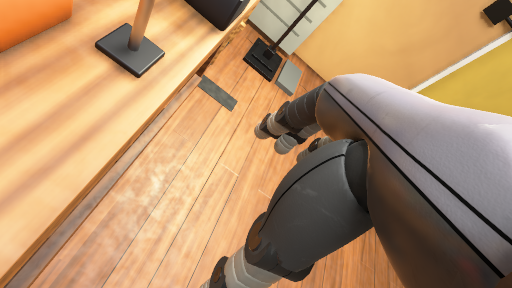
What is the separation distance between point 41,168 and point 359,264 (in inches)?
65.29

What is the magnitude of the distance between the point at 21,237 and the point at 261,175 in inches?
47.32

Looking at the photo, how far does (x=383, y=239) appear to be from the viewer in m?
0.06

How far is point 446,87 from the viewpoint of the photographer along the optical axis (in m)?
2.04

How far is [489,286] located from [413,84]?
2.33 metres

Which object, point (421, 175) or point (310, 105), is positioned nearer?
point (421, 175)

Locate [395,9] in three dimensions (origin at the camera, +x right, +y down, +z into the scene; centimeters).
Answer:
(90.2, -87.0, 170.1)

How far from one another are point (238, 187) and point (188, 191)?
0.847 feet

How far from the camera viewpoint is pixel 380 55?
6.338 ft

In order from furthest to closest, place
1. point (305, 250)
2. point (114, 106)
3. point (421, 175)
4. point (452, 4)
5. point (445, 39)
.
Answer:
point (445, 39) → point (452, 4) → point (114, 106) → point (305, 250) → point (421, 175)

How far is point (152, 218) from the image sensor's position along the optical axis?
3.339 feet

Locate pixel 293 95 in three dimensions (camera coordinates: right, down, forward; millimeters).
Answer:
(271, -350, 1900)

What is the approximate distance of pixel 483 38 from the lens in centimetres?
166.0

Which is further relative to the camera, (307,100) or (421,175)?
(307,100)

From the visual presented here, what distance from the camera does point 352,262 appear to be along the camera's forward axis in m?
1.51

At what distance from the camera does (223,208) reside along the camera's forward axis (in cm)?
120.5

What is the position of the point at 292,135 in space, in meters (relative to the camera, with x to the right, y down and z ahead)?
(0.028, -0.006, 0.199)

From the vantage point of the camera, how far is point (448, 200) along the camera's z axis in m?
0.05

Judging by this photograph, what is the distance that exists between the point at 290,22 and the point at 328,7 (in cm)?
26.9

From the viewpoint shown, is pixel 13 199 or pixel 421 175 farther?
pixel 13 199

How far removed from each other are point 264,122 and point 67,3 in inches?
12.88

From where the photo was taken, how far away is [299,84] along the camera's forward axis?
2007mm

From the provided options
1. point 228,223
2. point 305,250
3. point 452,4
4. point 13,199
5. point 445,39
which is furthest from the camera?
point 445,39
